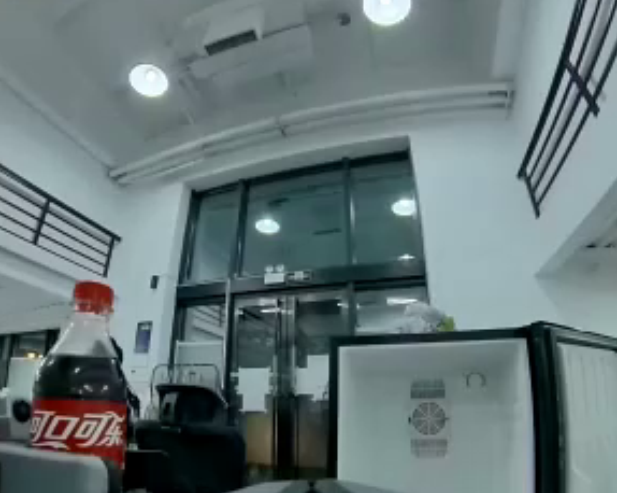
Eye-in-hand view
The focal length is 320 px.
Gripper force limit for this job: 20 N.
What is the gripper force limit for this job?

20 N

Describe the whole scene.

The view looks up inside a tall white-walled room with round ceiling lights, black railings on both sides and large dark-framed glass doors at the back. A bottle of dark soda with a red cap and red label stands at the left. At the right is a small open container with a white interior and a vented back panel.

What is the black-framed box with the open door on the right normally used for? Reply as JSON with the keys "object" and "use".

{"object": "mini fridge", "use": "keeping food and drinks cold"}

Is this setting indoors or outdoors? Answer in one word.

Indoors

Which lies at the greater depth: the fridge near <458, 425> or point <338, 110>?

Probably point <338, 110>.

